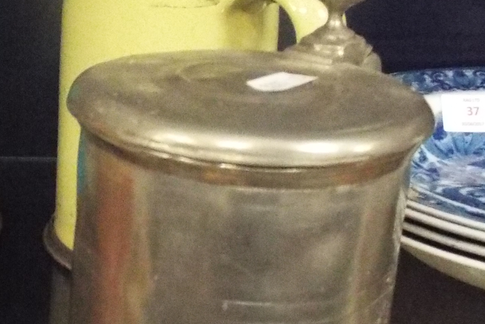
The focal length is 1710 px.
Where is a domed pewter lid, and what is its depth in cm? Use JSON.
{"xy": [261, 99], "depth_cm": 53.5}
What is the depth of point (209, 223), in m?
0.522
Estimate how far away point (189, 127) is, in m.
0.517
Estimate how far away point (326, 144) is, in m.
0.510
